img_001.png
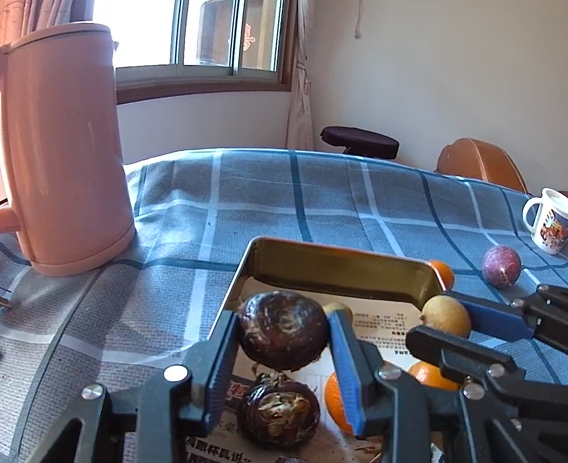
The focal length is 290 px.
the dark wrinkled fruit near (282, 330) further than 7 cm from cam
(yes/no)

yes

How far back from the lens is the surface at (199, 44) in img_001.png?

130.8 cm

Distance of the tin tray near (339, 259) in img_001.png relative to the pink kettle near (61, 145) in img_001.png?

26.1 cm

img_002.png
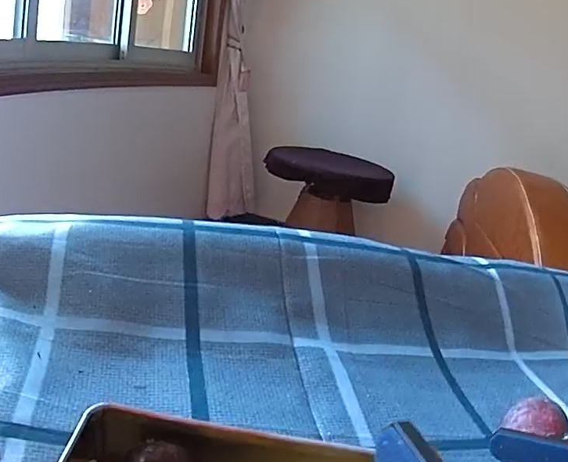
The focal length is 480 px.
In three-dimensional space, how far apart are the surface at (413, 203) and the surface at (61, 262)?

239.6 cm

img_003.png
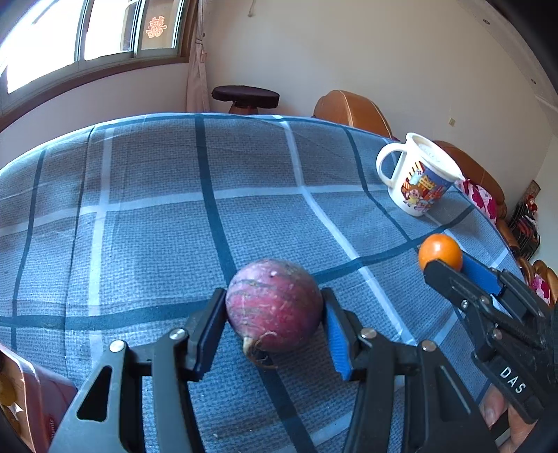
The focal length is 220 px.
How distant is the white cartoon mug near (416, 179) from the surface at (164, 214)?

29.8 cm

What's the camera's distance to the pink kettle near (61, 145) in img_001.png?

18.8 cm

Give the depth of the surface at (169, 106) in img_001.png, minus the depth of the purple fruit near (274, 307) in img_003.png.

107.8 cm

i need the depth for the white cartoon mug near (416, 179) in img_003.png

22.9 cm

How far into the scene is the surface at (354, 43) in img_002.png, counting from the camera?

242.8 cm

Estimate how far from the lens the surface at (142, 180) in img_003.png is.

17.2 cm

